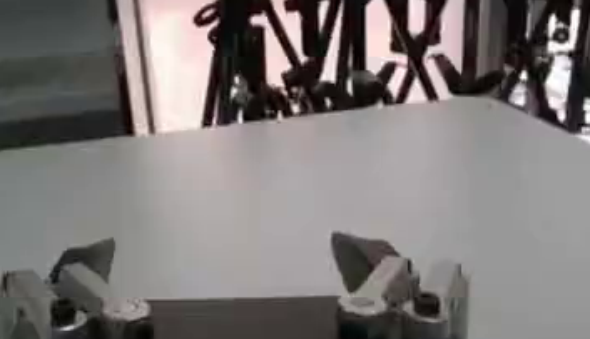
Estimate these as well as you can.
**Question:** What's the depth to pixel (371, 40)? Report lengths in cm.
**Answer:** 134.5 centimetres.

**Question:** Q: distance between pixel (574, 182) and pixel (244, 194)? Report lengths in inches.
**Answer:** 9.2 inches.

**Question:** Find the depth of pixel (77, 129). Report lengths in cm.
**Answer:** 132.0 centimetres.

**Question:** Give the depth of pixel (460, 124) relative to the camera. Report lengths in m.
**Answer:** 0.551 metres.

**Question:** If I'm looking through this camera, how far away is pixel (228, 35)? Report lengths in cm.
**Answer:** 112.8 centimetres.

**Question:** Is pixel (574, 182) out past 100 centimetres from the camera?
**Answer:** No.

